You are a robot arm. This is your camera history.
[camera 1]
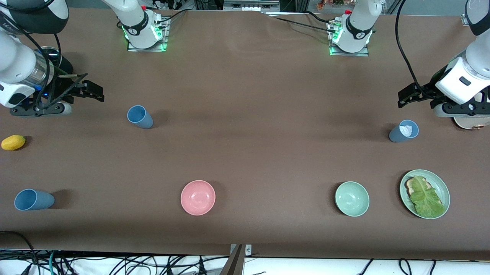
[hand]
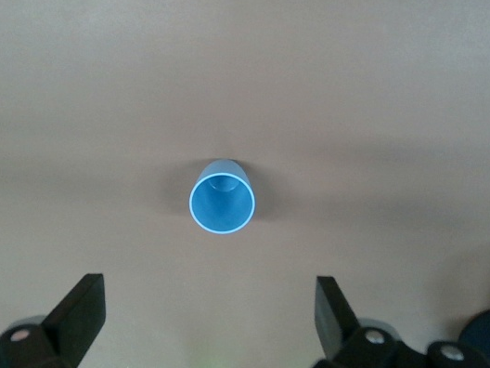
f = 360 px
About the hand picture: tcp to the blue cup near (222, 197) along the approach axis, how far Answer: around 0.351 metres
